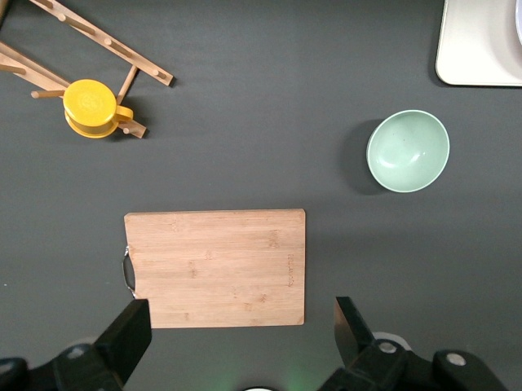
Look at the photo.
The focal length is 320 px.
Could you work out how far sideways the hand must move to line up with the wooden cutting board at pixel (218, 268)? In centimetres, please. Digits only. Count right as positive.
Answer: -7.6
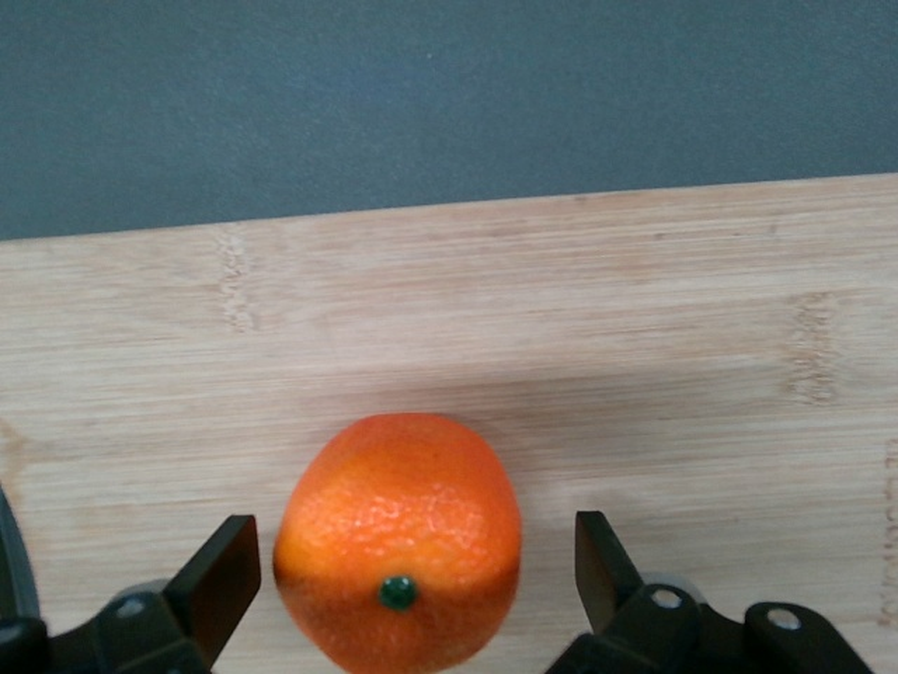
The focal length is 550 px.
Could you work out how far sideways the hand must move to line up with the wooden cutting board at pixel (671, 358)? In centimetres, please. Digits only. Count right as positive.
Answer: +8.0
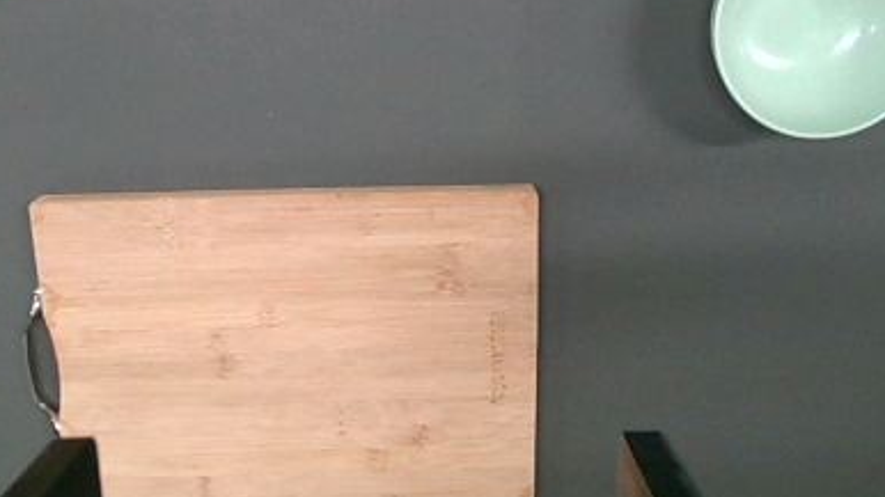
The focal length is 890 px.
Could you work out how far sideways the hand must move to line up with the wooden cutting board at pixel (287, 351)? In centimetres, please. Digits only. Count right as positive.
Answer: -8.0
